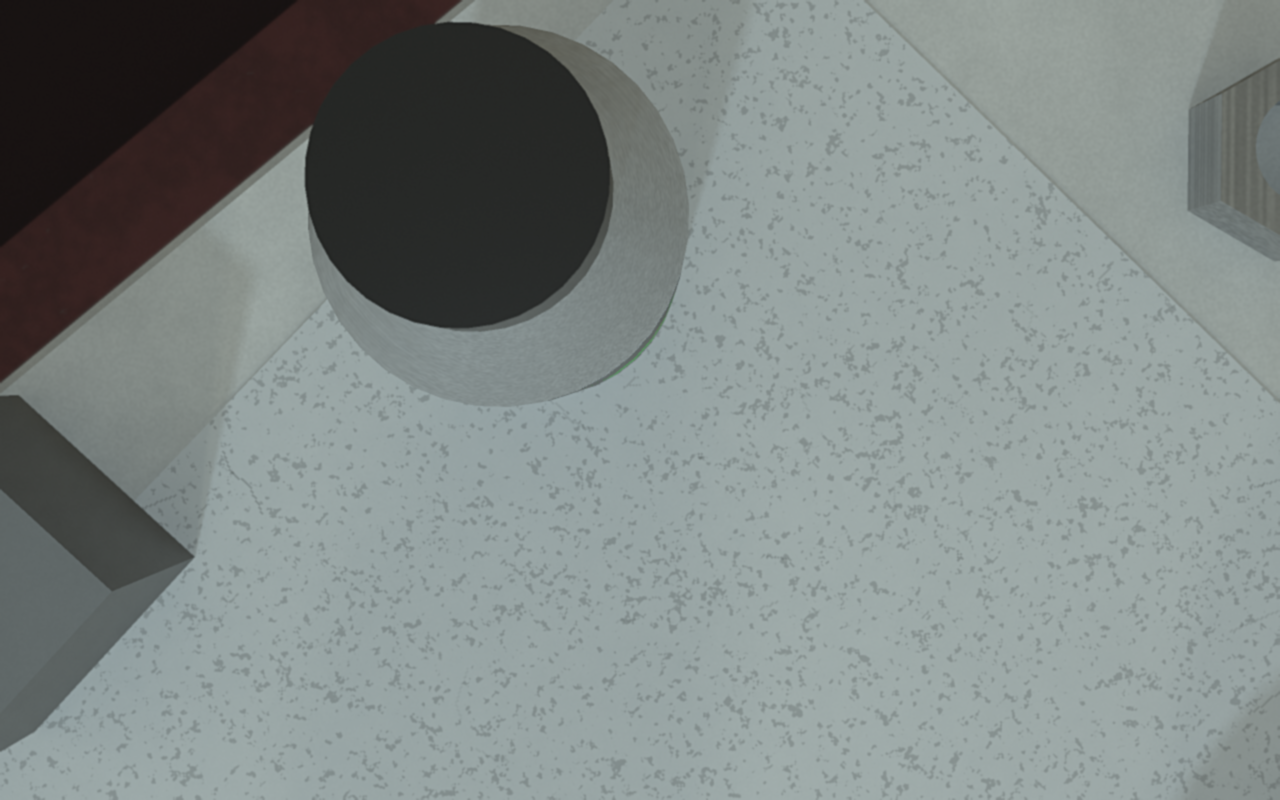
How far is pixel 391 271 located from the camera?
151mm

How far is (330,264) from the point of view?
0.184m

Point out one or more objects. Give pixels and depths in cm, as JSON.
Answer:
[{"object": "bottle", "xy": [495, 212], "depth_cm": 15.1}]

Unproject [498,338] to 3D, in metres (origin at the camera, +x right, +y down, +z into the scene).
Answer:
(-0.016, -0.007, 0.172)

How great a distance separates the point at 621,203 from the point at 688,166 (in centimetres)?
11.4

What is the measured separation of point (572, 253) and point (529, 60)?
19 millimetres

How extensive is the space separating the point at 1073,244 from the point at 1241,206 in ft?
0.098

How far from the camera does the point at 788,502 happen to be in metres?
0.285

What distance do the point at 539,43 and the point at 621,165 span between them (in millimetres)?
22

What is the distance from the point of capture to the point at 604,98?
0.178m

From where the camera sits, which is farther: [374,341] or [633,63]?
[633,63]

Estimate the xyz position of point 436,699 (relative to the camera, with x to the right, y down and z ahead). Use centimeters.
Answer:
(-3.8, 5.5, 28.6)

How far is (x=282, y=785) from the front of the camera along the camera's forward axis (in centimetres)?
28.7

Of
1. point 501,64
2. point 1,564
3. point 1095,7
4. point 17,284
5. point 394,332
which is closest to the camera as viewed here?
point 501,64

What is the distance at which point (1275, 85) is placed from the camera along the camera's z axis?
266 mm

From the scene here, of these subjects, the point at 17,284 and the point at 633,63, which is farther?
the point at 17,284

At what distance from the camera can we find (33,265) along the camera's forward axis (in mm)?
1105

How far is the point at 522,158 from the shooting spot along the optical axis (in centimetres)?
15.1
